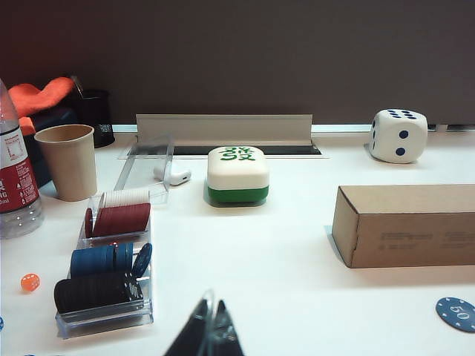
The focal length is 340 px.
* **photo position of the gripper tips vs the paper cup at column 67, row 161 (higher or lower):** lower
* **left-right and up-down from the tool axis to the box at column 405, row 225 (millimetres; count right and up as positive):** (170, -127)
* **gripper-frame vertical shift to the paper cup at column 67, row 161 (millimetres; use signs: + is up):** -117
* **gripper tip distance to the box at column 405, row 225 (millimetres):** 301
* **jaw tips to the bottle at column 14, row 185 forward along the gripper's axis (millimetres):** 258
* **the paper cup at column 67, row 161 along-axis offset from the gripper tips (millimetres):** 335
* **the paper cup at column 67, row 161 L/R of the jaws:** left
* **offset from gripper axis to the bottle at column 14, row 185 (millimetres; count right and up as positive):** (-248, -110)
